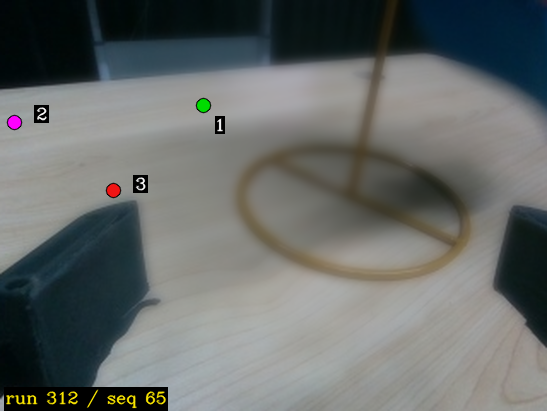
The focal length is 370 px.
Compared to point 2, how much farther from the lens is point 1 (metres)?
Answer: 0.067m.
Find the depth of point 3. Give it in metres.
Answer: 0.257m.
